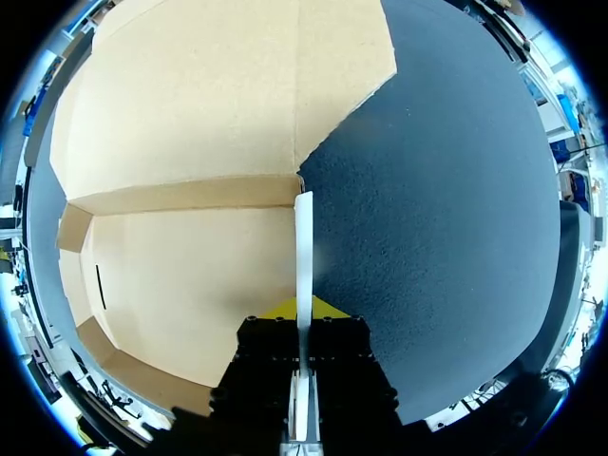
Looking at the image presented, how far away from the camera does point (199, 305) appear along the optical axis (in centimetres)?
10.2

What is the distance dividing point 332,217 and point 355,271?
0.033 meters

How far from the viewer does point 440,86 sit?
0.107 m

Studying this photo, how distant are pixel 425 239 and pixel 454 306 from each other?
6.3 centimetres

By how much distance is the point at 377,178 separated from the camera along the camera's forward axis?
10.8cm

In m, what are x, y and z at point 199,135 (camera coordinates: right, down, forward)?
(-0.062, -0.054, 0.095)

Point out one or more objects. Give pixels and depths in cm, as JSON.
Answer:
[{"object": "tray floor", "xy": [191, 275], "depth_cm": 10.1}]

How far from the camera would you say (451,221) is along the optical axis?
0.359 feet

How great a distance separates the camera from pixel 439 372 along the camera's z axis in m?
0.112

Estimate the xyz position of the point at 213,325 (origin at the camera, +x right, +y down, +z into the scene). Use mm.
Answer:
(-56, 59, 102)

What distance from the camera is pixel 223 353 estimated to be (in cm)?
10.3

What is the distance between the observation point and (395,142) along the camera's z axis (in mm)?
108

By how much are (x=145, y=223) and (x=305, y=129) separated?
0.118 metres

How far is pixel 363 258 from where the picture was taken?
109mm

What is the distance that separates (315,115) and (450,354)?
0.213 m
